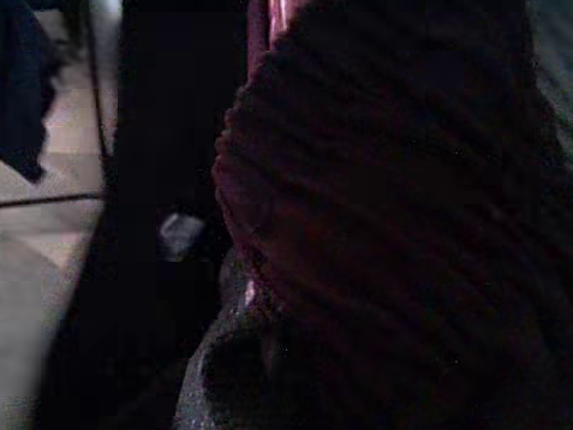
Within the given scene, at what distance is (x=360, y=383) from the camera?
61 millimetres

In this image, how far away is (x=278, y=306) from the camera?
0.065 meters

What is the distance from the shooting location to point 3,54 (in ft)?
1.335

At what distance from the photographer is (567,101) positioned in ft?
2.171

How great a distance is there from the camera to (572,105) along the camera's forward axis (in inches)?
25.85

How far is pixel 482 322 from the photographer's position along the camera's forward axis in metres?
0.062

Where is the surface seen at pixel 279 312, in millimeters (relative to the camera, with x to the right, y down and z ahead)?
(-1, 13, 65)

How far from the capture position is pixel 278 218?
0.064 m

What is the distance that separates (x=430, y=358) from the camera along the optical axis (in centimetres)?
6.1

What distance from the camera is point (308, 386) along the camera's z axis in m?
0.061
